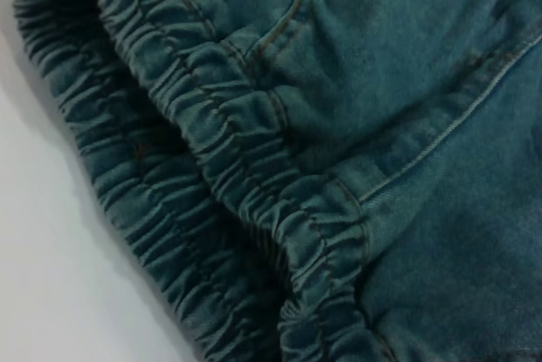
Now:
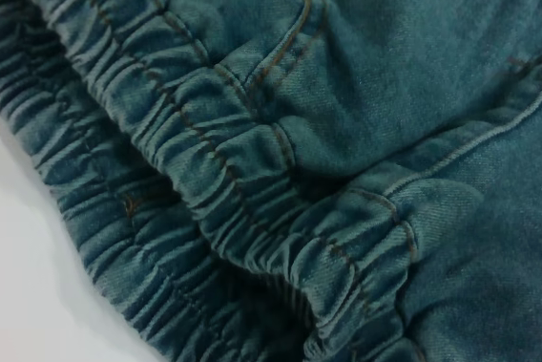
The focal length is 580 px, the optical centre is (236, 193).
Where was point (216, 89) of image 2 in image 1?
[221, 59]
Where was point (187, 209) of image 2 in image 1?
[192, 156]
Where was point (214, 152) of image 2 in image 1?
[217, 109]
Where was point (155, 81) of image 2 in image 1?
[171, 47]
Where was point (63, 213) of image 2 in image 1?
[81, 149]
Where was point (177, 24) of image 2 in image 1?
[191, 4]
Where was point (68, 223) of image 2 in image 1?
[85, 158]
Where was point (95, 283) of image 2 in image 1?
[107, 211]
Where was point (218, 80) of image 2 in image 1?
[223, 52]
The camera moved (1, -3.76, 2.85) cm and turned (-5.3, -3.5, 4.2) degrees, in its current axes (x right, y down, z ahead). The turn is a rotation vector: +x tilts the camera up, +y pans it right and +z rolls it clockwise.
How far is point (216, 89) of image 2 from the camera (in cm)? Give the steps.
Match in image 1: (221, 59)
Lens distortion: small
With the camera's turn undone = (221, 59) rotated by (5.3, 3.5, -4.2) degrees = (244, 1)
Parallax in y = 1 - 89 = -88 px
Pixels from centre = 1 - 193 = -192 px
Depth = (focal length * move down - pixels from centre * move ahead) / parallax = (580 * (-3.76) - (-192) * 2.85) / (-88) = (-2180.8 - (-547.2)) / (-88) = -1633.6 / (-88) = 18.6 cm
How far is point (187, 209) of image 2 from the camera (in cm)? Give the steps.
Match in image 1: (192, 156)
Lens distortion: small
With the camera's turn undone = (192, 156) rotated by (5.3, 3.5, -4.2) degrees = (223, 104)
Parallax in y = 104 - 209 = -105 px
Pixels from centre = 104 - 193 = -89 px
Depth = (focal length * move down - pixels from centre * move ahead) / parallax = (580 * (-3.76) - (-89) * 2.85) / (-105) = (-2180.8 - (-253.65)) / (-105) = -1927.15 / (-105) = 18.4 cm
